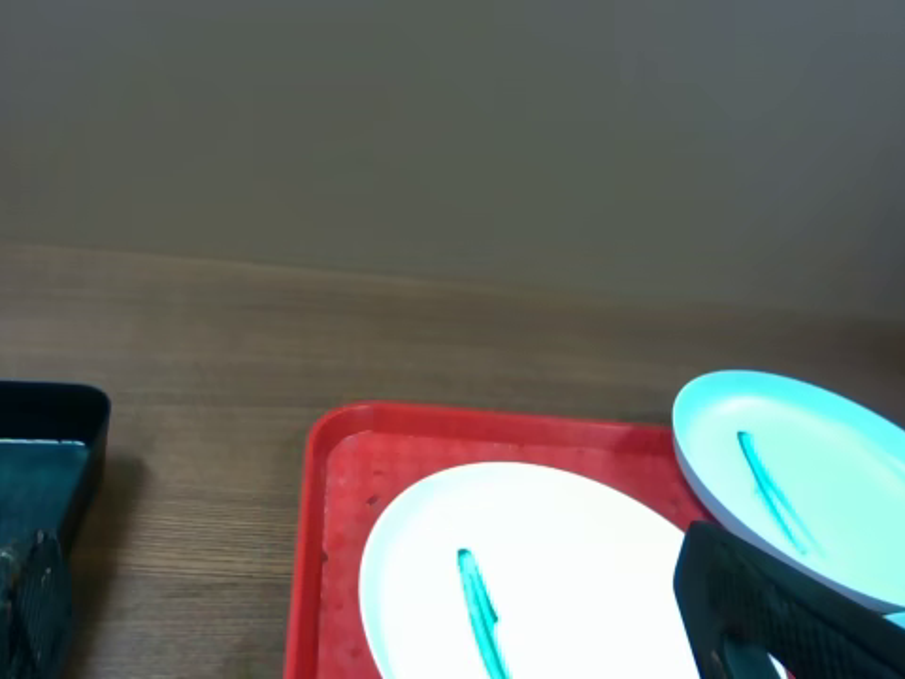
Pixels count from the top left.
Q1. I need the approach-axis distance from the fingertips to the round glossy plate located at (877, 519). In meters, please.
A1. Something like 0.217 m.

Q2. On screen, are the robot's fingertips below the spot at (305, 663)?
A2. No.

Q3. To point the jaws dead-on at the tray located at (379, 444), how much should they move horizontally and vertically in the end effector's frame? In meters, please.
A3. It's 0.003 m right and 0.155 m down in the gripper's frame.

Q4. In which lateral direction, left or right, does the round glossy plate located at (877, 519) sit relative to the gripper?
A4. right

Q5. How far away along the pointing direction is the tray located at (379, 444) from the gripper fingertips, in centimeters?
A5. That'd be 24.6 cm.

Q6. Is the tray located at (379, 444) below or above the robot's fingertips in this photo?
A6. In the photo, the tray located at (379, 444) is above the robot's fingertips.

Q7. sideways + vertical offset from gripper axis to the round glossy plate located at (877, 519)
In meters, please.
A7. It's 0.311 m right and 0.191 m down.

